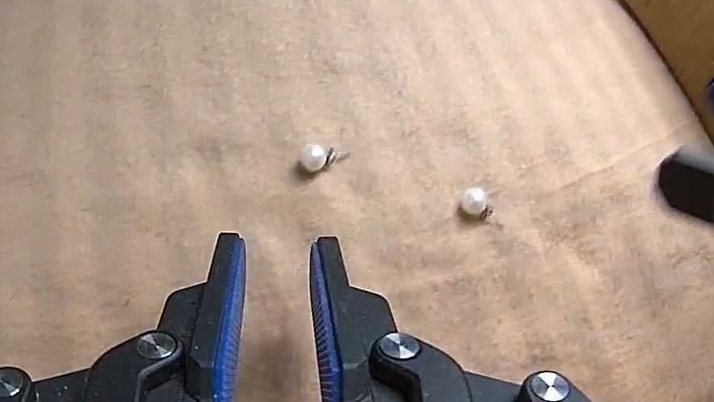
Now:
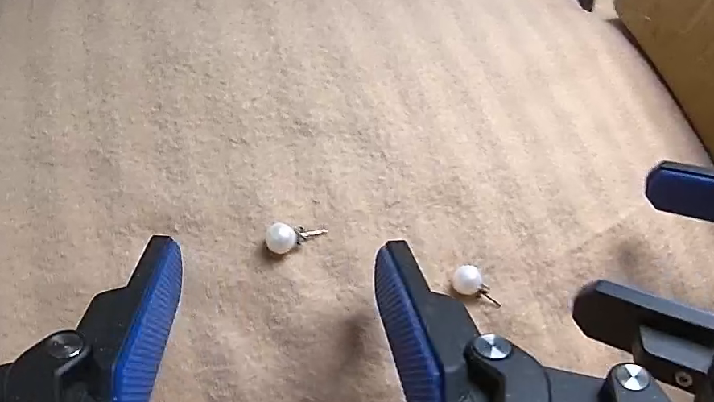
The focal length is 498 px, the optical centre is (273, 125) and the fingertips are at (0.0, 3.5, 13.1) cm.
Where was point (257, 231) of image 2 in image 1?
[292, 152]
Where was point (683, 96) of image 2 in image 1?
[673, 59]
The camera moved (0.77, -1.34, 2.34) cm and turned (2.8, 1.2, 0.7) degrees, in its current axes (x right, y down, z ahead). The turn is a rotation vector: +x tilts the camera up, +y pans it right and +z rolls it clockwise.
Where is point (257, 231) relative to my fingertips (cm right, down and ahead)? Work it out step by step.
Match in image 1: (292, 152)
Lens distortion: small
Without the rotation = (292, 152) rotated by (-2.8, -1.2, -0.7) degrees = (282, 176)
Shift in y = 176 - 231 = -55 px
Pixels from centre = 176 - 125 = 51 px
Depth = (focal length × move down - pixels from centre × move ahead) / shift = (498 × (-1.34) - 51 × 2.34) / (-55) = (-667.32 - 119.34) / (-55) = -786.66 / (-55) = 14.3 cm
Right of the camera = (x - centre x) × depth / focal length = (257 - 273) × 14.3 / 498 = -0.5 cm
Down from the camera = (y - centre y) × depth / focal length = (231 - 125) × 14.3 / 498 = 3.0 cm
From the fingertips = (right, down, depth) - fingertips = (-0.5, 3.0, 14.3) - (0.0, 3.5, 13.1) = (-0.5, -0.5, 1.2) cm
Would the fingertips close on that exact spot? maybe
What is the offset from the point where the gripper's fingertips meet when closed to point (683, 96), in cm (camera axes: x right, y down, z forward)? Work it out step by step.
Match in image 1: (673, 59)
Lens distortion: too large to triangulate
Depth ≈ 18.5 cm
Right of the camera ≈ 20.4 cm
Down from the camera ≈ -1.4 cm
From the fingertips = (right, down, depth) - fingertips = (20.4, -1.4, 18.5) - (0.0, 3.5, 13.1) = (20.4, -4.9, 5.4) cm
Would the fingertips close on that exact spot? no
